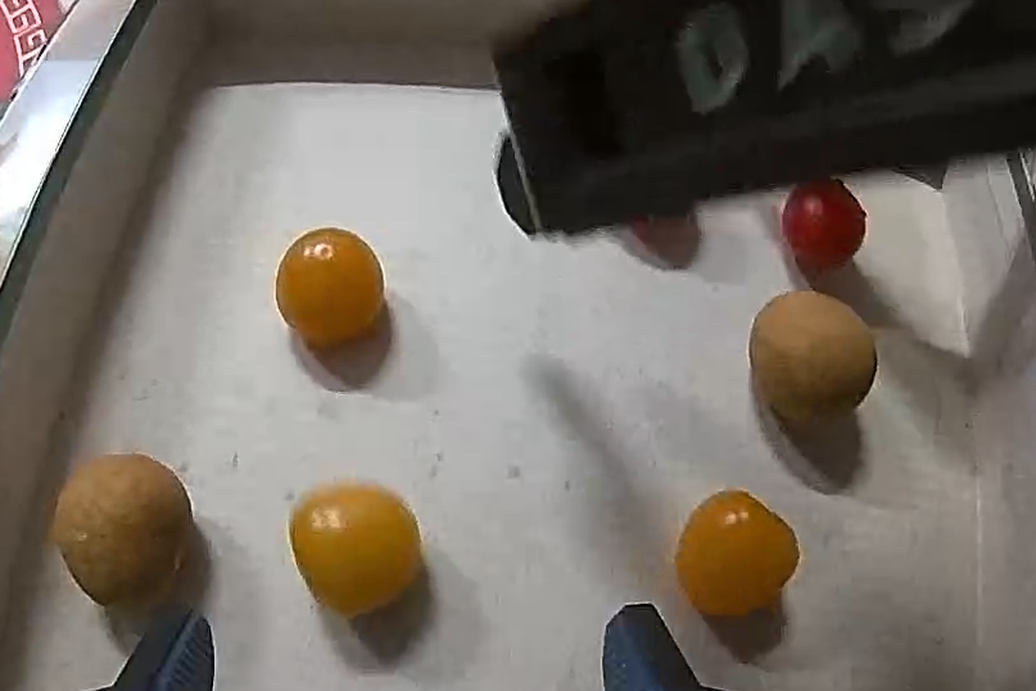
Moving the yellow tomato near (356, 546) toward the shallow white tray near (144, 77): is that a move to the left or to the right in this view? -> left
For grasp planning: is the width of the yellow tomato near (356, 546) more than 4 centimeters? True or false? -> false
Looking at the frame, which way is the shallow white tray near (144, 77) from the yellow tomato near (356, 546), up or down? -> up
